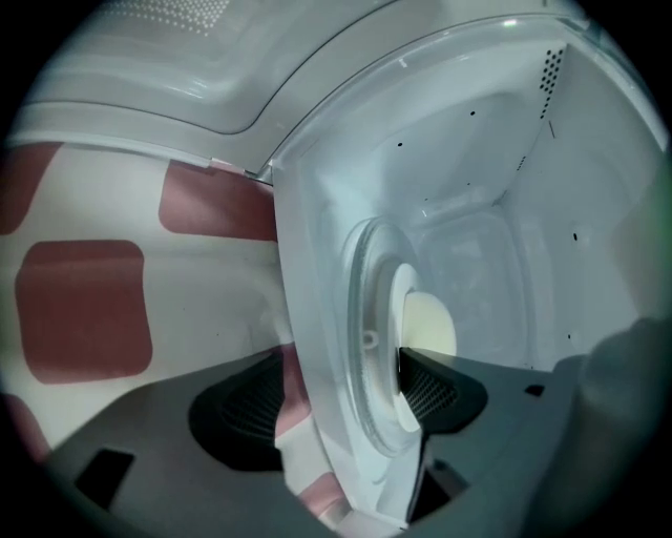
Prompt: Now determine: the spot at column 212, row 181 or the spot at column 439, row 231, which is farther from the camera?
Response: spot at column 439, row 231

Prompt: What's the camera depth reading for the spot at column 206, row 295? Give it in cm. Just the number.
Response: 7.2

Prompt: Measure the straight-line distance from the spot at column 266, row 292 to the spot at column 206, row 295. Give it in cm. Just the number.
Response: 3.7

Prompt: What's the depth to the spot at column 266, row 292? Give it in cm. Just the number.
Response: 10.1

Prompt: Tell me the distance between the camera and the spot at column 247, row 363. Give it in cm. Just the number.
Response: 6.4

